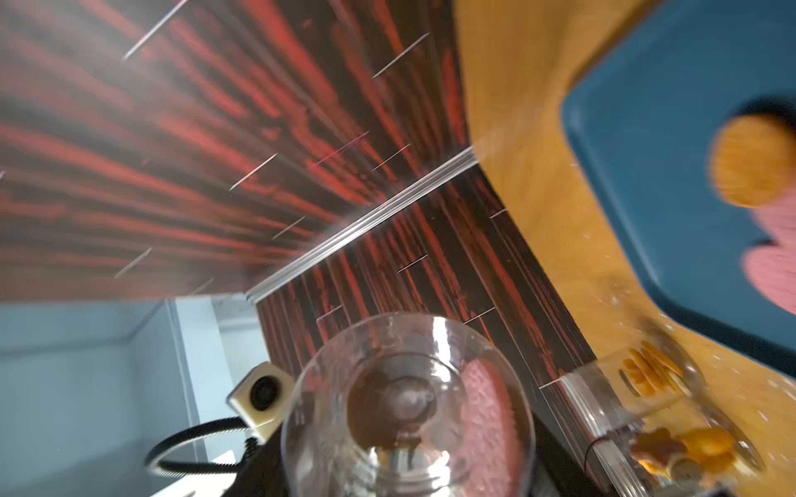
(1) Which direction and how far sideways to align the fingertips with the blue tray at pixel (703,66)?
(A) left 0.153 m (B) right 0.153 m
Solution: B
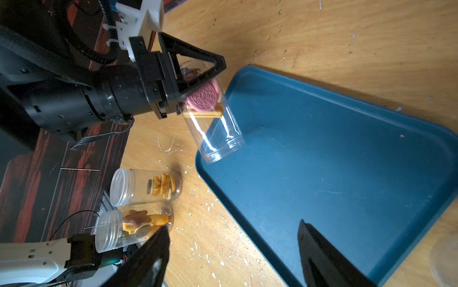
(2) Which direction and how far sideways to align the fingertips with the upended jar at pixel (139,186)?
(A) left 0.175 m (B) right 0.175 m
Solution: A
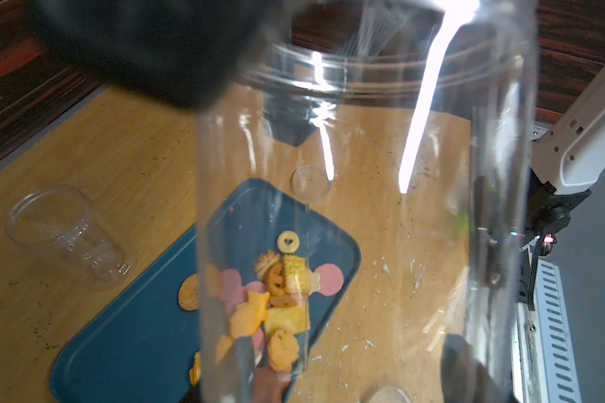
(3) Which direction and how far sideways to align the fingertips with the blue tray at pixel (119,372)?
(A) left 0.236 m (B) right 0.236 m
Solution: A
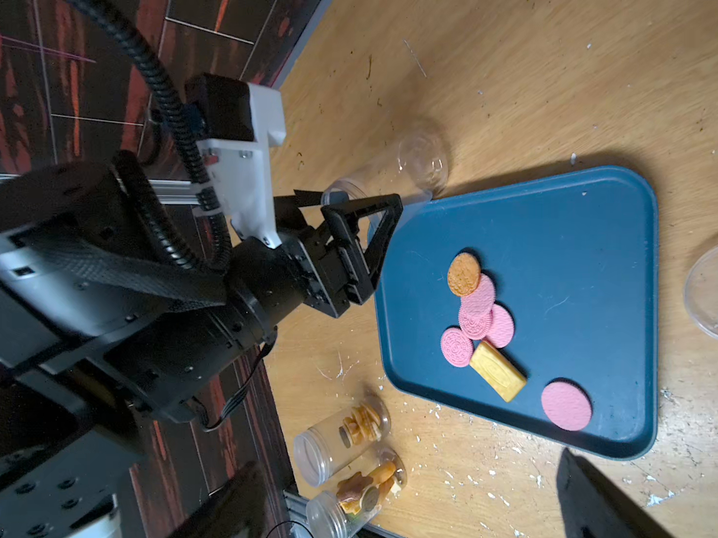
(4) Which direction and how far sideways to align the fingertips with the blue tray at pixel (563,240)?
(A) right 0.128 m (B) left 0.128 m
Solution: A
